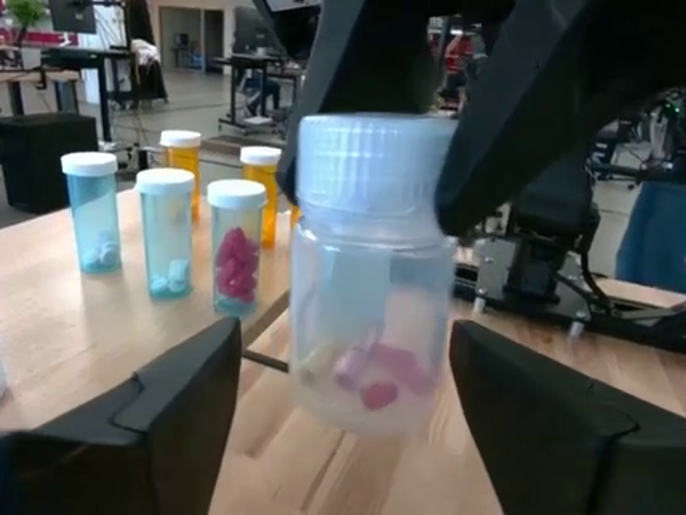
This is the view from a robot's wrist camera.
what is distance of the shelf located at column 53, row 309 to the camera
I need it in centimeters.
20.9
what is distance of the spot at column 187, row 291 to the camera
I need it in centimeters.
23.6
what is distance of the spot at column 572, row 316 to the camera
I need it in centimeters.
53.4
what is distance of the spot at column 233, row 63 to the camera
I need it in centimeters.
518.7
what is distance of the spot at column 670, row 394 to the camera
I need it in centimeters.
45.6
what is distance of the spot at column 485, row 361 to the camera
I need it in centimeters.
9.2
